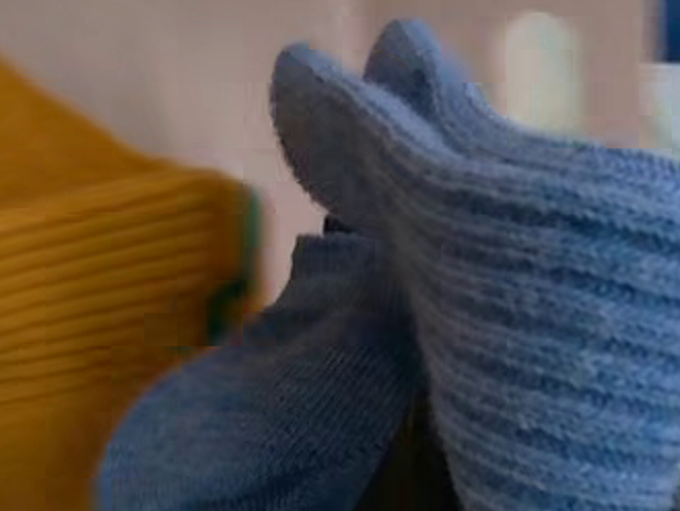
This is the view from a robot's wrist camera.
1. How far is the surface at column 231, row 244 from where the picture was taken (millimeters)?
170 millimeters.
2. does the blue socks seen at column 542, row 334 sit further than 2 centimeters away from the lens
Yes.
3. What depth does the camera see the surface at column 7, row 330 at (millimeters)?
146 millimeters.
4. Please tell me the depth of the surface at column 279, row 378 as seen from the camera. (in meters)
0.104 meters.
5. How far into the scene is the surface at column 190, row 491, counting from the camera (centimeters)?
10.1 centimeters.
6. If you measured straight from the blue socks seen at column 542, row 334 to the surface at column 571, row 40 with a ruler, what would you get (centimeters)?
21.6 centimeters.
